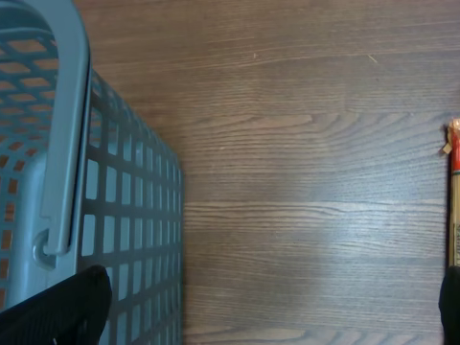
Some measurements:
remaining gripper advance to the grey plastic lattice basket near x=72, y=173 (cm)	7.2
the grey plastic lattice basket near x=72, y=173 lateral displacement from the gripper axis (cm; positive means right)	-10.1
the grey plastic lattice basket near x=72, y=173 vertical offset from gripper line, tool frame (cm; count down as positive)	-0.2
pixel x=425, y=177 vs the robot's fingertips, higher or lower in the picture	higher
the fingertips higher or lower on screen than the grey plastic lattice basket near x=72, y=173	lower
